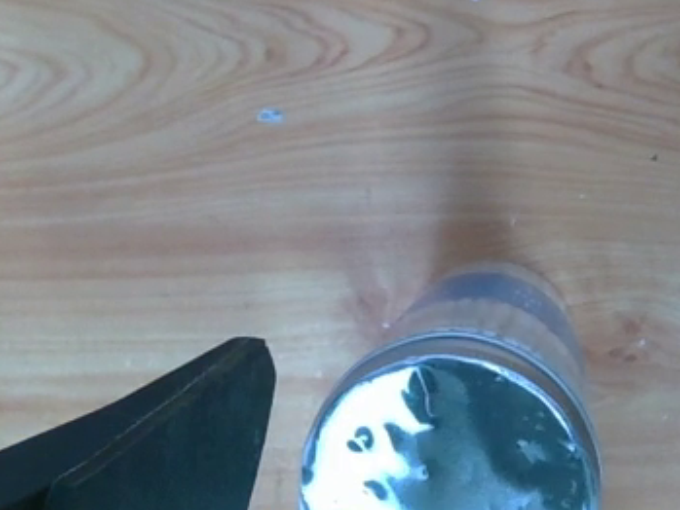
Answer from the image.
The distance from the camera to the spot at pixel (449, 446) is 149 mm.
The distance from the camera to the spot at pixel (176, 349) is 326 mm.
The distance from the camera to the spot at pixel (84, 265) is 330 mm.
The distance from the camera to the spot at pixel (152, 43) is 315 mm.
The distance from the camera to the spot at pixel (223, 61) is 310 mm.
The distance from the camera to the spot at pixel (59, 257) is 332 mm.
